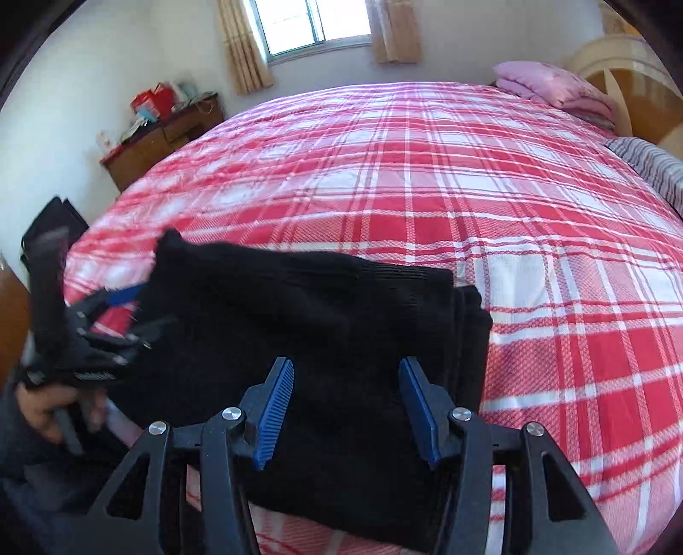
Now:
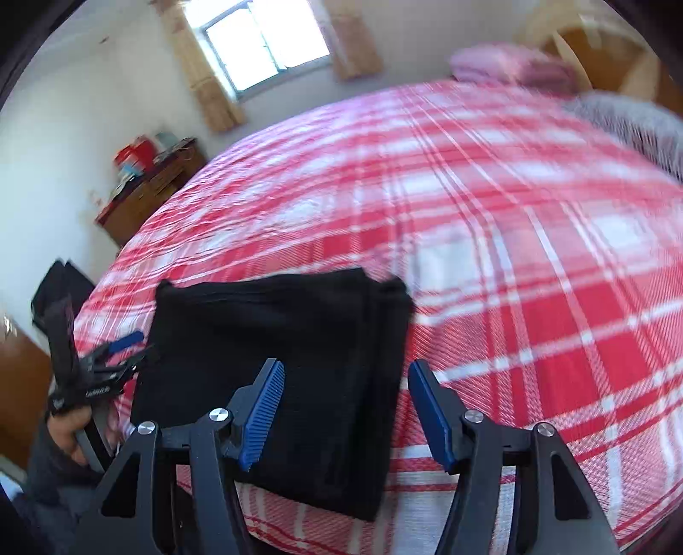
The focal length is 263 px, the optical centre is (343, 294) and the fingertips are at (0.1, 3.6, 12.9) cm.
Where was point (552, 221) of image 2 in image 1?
[608, 257]
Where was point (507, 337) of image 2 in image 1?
[575, 369]
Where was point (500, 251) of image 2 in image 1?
[567, 277]
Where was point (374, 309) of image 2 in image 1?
[461, 322]
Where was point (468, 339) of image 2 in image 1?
[540, 365]
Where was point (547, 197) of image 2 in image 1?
[601, 230]
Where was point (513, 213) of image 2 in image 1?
[575, 238]
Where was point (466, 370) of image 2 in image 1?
[538, 398]
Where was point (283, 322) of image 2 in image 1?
[336, 315]
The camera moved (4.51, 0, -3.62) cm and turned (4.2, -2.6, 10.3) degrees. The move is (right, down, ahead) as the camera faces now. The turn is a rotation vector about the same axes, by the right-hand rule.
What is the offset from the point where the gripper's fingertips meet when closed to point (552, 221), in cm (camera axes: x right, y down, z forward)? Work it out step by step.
In image 1: (608, 257)
Lens distortion: too large to triangulate
Depth by eye: about 15.8 cm
Right of the camera: about 17.0 cm
Down from the camera: about -5.9 cm
From the fingertips = (right, down, depth) - fingertips = (17.0, -5.9, 15.8) - (0.1, 3.6, 12.9) = (16.9, -9.5, 2.9) cm
Is that point where the fingertips would close? no
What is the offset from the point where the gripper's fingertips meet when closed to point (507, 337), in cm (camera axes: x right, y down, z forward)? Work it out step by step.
In image 1: (575, 369)
Lens distortion: too large to triangulate
Depth by eye: about 12.4 cm
Right of the camera: about 9.1 cm
Down from the camera: about 2.4 cm
From the fingertips = (right, down, depth) - fingertips = (9.1, 2.4, 12.4) - (0.1, 3.6, 12.9) = (9.0, -1.2, -0.5) cm
Is that point where the fingertips would close? no
